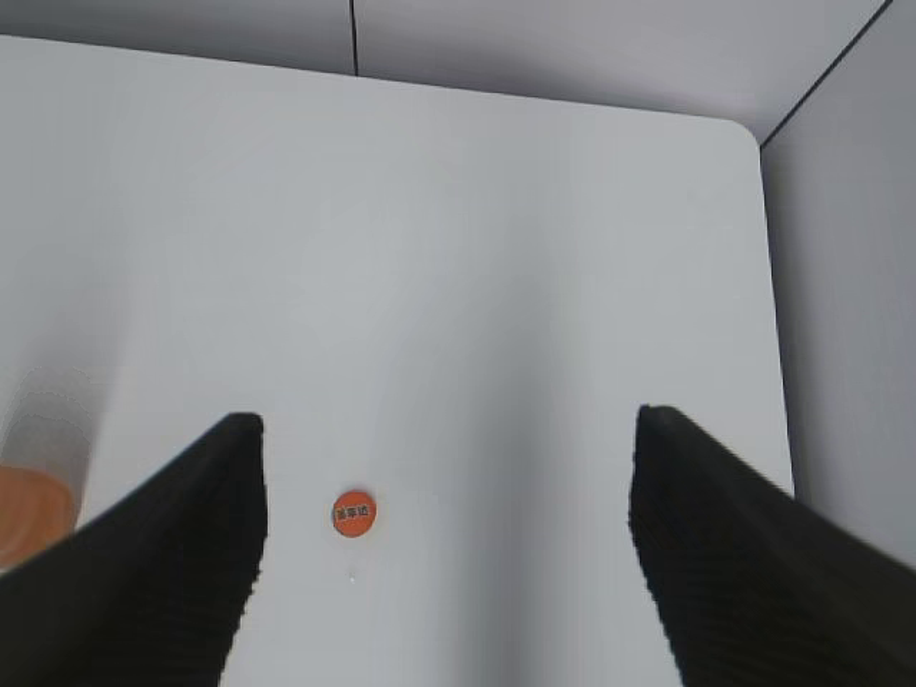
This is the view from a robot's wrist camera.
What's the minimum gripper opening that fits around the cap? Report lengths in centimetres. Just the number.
3.0

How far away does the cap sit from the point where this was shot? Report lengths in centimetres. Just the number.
48.6

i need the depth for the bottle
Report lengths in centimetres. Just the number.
43.0

